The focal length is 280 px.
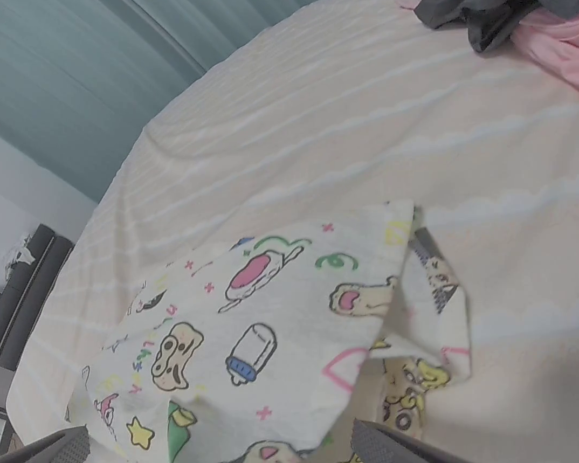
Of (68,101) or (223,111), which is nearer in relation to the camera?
(223,111)

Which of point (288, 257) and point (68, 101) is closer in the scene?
point (288, 257)

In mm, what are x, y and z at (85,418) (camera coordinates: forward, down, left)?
(160, 159, 170)

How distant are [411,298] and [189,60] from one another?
162.7 cm

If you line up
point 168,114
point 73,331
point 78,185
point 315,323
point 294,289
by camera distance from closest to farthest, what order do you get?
point 315,323, point 294,289, point 73,331, point 168,114, point 78,185

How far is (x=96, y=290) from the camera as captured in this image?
43.0 cm

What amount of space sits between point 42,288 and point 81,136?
3.957ft

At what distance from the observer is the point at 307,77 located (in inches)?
18.18

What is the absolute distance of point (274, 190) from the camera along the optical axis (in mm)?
307

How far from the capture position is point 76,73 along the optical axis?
4.216 feet

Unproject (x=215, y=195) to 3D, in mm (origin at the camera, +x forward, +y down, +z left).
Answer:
(378, -51, 99)

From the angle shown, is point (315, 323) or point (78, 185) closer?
point (315, 323)

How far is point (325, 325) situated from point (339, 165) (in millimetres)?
184

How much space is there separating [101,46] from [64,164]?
1.131 m

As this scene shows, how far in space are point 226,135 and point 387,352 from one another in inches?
18.58

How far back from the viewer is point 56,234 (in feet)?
5.854

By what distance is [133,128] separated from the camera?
64.49 inches

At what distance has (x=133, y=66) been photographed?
132.2 cm

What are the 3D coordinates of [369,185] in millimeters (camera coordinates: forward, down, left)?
(239, -39, -66)

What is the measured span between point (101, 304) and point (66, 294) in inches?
12.03

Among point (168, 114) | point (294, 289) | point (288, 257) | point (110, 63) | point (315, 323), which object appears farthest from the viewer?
point (110, 63)

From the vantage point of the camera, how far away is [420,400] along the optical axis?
0.123 m

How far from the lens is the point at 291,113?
0.404 meters
